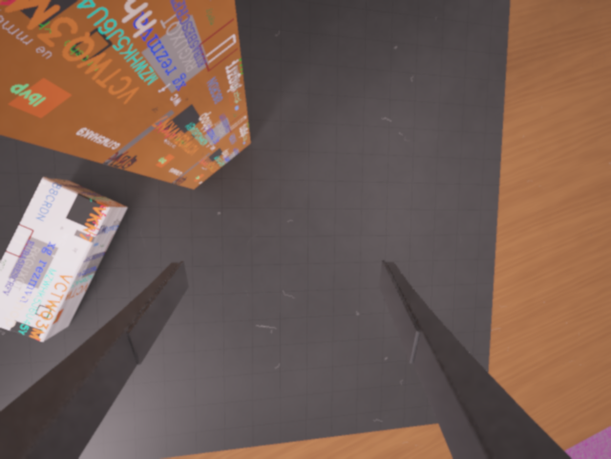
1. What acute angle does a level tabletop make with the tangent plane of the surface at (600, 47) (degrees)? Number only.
0
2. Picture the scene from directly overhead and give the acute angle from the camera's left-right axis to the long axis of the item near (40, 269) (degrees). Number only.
63
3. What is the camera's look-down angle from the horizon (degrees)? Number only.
80
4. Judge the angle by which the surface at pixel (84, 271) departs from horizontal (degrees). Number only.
90
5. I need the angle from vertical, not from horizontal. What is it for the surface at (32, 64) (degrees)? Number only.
0
